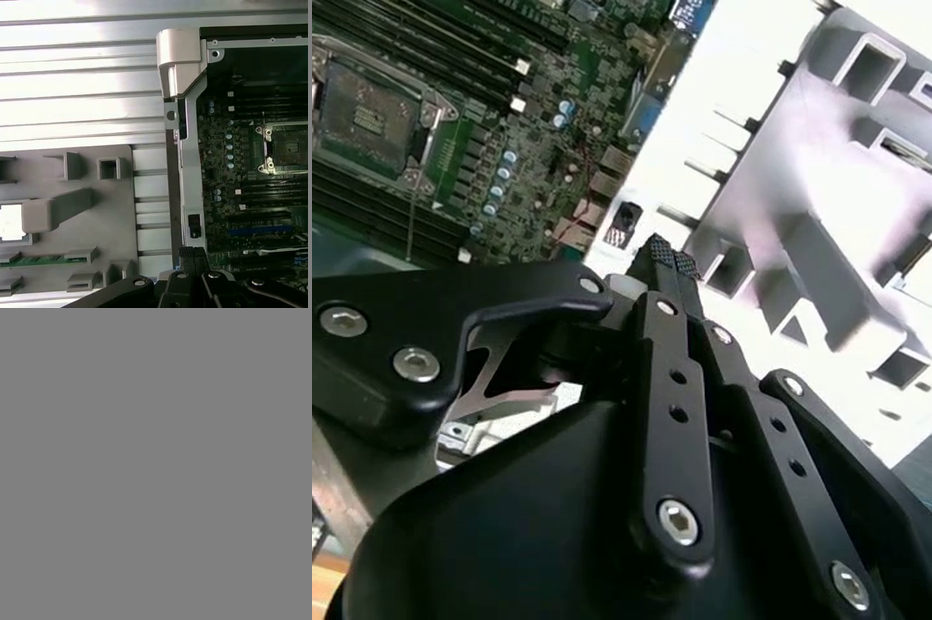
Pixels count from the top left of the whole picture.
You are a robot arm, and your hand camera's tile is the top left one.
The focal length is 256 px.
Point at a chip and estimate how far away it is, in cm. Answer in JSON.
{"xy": [9, 222], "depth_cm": 35.3}
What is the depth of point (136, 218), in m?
0.378
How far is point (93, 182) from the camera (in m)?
0.374
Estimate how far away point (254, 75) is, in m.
0.320
